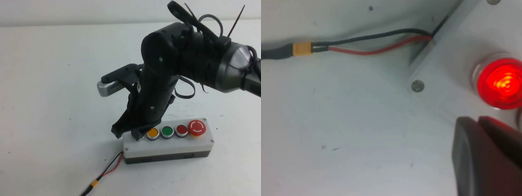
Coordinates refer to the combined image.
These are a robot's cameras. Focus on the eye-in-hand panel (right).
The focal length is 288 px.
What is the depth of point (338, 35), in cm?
23.3
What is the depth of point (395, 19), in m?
0.222
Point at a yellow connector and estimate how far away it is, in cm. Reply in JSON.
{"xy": [302, 49], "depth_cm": 23.5}
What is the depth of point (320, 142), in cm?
25.9
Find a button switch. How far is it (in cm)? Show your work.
Position in the image: (503, 83)
Opposite edges: (497, 54), (497, 107)
Apparent size = 107 - 54 = 53 px
Real size ≈ 2.6 cm
Distance = focal length × real size / apparent size = 288 × 2.6 / 53 = 14.1 cm
